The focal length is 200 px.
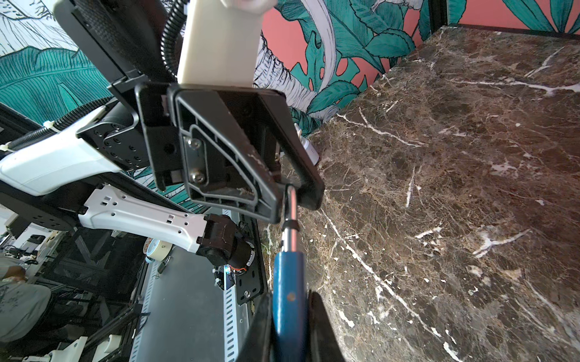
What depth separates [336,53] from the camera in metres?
0.583

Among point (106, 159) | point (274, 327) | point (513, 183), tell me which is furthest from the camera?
point (513, 183)

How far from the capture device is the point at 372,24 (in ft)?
1.851

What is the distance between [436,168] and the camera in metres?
0.373

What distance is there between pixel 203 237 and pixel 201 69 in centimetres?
34.2

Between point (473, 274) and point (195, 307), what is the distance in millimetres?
587

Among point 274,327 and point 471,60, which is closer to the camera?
point 274,327

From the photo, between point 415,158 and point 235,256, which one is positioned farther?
point 235,256

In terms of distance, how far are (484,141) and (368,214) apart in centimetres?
22.5

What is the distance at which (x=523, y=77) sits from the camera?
14.51 inches

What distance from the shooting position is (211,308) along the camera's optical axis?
503mm

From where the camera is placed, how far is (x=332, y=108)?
0.682 meters

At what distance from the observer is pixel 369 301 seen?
0.325m

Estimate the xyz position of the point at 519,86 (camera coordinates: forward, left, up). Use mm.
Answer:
(365, -416, 171)

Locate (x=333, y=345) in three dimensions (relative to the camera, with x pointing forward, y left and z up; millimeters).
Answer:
(61, -14, -44)

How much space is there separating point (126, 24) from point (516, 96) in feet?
1.843

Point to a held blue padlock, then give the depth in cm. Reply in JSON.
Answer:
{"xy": [287, 275], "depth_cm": 7.7}

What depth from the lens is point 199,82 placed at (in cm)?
12.9
